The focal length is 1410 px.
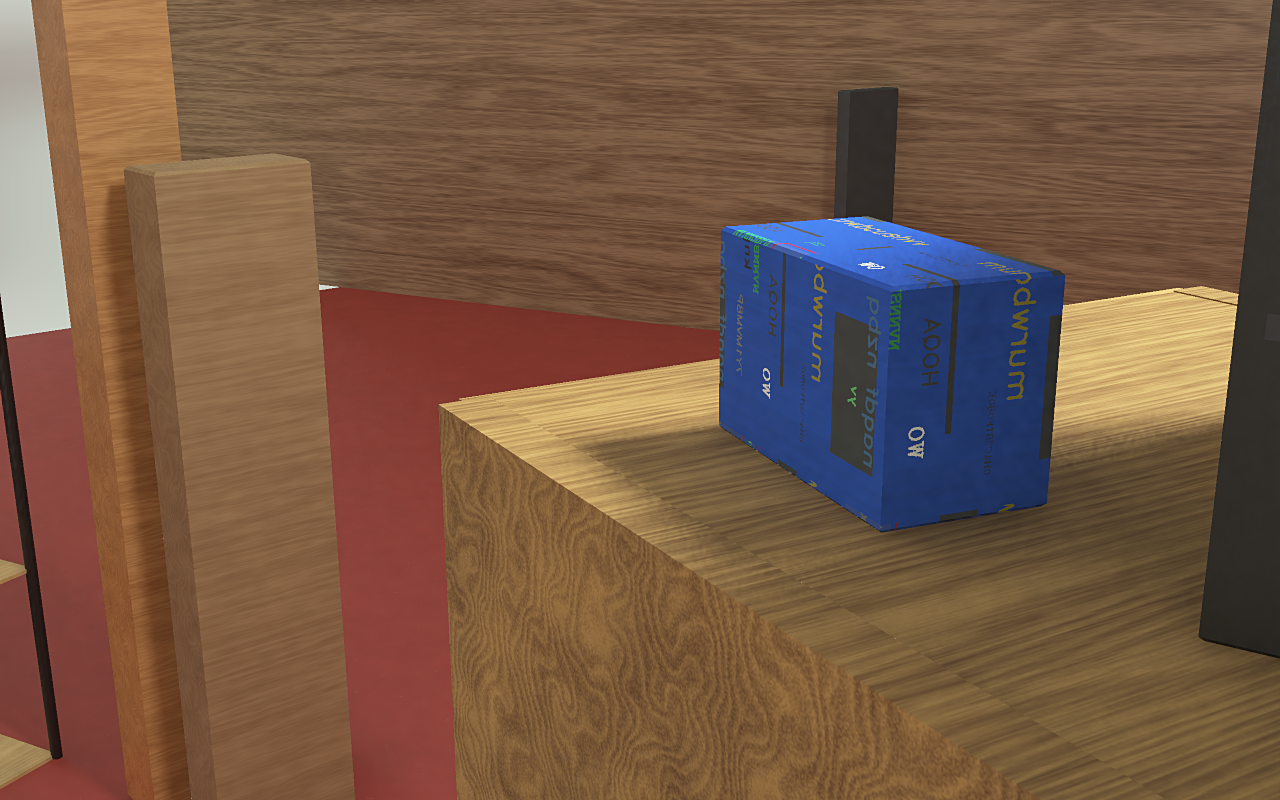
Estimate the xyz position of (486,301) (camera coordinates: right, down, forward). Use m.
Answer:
(-0.542, -0.348, 4.988)

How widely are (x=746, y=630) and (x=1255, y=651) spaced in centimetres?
7.7

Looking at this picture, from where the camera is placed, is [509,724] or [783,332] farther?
[509,724]

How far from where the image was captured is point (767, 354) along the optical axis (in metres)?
0.292

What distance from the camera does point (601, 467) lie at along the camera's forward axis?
29.3cm

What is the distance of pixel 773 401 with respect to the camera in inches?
11.49

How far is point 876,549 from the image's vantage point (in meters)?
0.251

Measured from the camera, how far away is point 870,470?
0.258m

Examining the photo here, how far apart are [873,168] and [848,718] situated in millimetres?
4019

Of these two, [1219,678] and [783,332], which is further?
[783,332]

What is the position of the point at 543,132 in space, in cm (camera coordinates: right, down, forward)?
(-32.1, -89.1, 470.5)

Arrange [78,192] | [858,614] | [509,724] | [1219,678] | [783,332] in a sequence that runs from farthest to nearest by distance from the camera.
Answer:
[78,192] > [509,724] > [783,332] > [858,614] > [1219,678]

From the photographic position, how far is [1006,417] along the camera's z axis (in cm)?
26.1

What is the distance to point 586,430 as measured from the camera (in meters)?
0.319

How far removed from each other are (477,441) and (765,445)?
6.6 cm

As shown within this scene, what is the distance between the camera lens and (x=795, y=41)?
4219 mm

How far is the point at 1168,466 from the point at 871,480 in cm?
7.6

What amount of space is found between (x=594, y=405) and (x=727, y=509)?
2.96 inches

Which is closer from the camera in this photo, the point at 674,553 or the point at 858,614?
the point at 858,614

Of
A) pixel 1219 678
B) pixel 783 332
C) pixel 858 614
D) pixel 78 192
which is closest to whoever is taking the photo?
pixel 1219 678

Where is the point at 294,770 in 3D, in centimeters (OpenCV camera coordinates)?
(-45.4, 48.6, 185.5)

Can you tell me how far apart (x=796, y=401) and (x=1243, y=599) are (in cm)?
9.8

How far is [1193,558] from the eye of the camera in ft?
0.808
